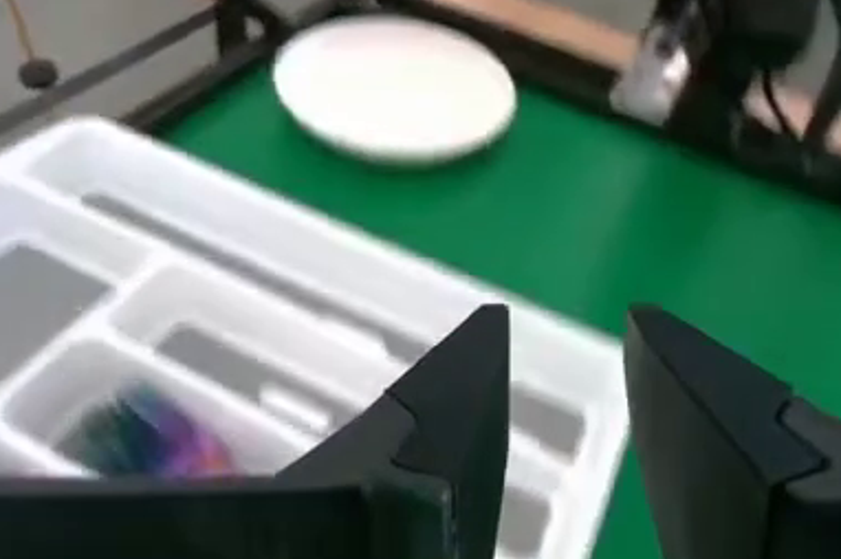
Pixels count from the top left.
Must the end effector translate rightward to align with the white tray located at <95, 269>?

no

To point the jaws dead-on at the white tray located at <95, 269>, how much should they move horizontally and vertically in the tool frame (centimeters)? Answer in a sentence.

The in-plane displacement from the gripper axis to the white tray located at <95, 269> amounts to 26.0 cm to the left and 11.7 cm down.

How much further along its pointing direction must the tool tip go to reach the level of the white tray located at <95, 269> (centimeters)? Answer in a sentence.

Moving straight along its axis, the tool tip reaches the level of the white tray located at <95, 269> after 29.2 cm.

